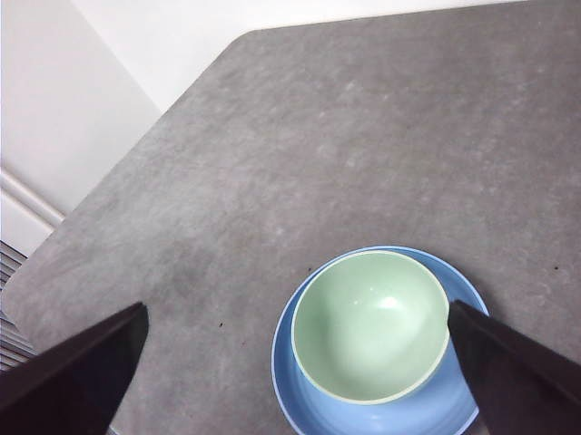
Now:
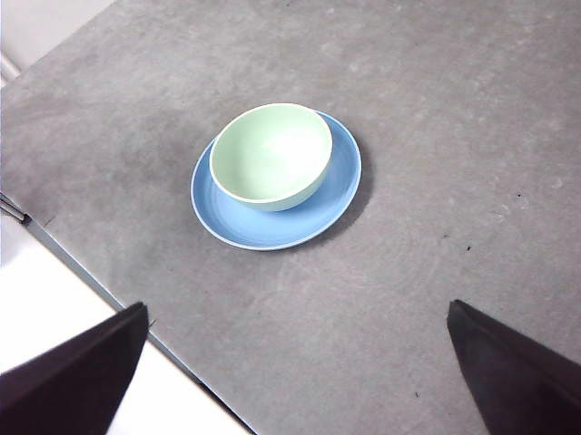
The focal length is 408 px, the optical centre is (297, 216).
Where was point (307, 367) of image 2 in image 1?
out of view
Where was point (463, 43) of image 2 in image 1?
[456, 116]
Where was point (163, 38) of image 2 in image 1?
[175, 172]
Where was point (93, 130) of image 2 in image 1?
[115, 272]
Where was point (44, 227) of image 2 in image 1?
hidden
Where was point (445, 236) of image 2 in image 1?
hidden
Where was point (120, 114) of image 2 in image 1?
[139, 252]
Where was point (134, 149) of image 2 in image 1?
[152, 286]
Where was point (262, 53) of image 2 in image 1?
[263, 167]
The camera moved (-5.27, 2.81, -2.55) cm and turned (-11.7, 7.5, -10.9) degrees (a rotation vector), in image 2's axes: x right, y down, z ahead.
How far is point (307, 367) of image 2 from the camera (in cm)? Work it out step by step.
Same point in image 1: out of view, so can't triangulate
Estimated depth ≈ 37.7 cm
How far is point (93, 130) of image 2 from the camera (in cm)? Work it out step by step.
Same point in image 1: (115, 272)
Lens distortion: small
Corrected for the turn = (115, 272) rotated by (11.7, -7.5, 10.9) degrees = (47, 146)
Parallax in x = 47 − 93 = -46 px
Pixels from centre = 47 − 297 = -250 px
Depth = (focal length × move right − pixels from centre × move ahead) / parallax = (408 × (-5.27) − (-250) × (-2.55)) / (-46) = (-2150.16 − 637.5) / (-46) = -2787.66 / (-46) = 60.6 cm
